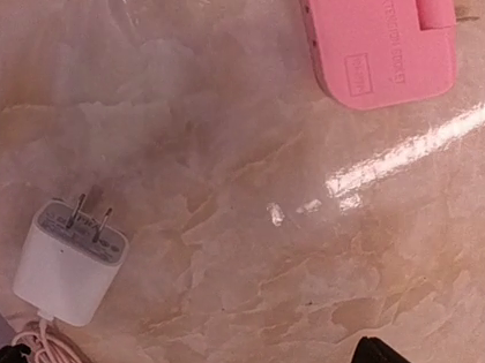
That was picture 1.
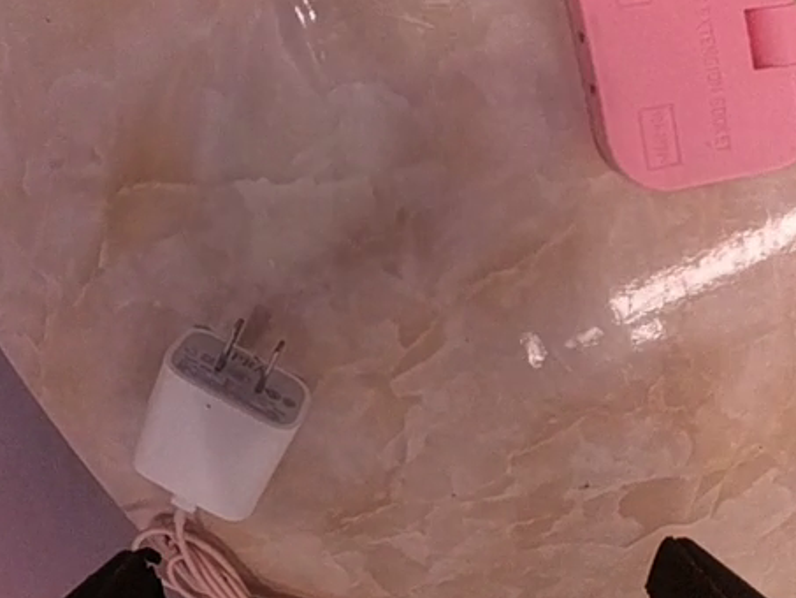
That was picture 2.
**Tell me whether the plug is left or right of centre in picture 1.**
Left

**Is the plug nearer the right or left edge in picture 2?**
Left

